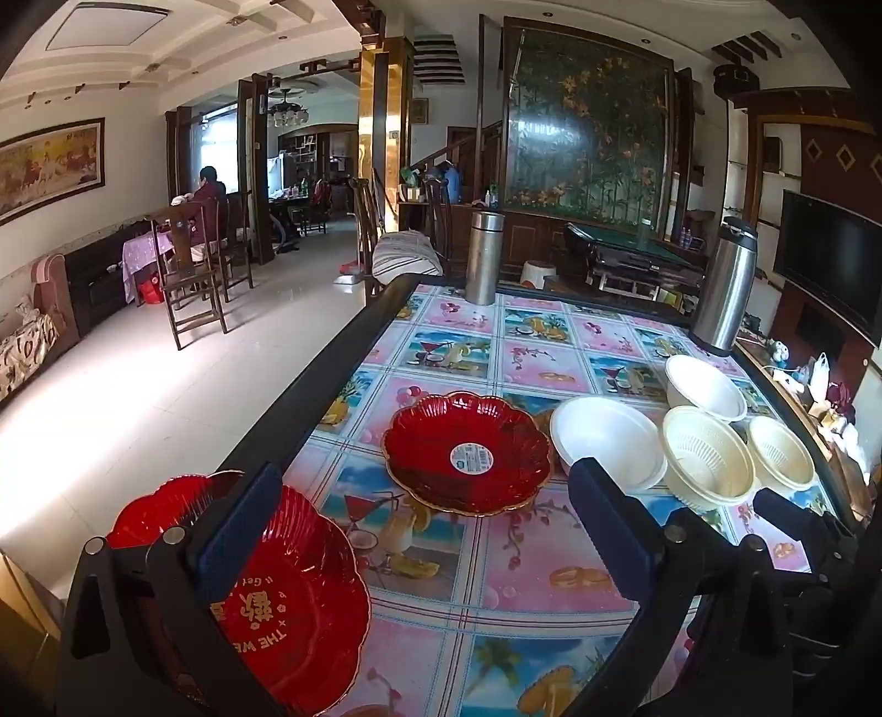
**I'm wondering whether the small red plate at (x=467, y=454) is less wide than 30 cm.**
Yes.

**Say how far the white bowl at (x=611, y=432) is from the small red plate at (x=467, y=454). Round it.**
16 cm.

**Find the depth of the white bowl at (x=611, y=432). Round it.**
33 cm.

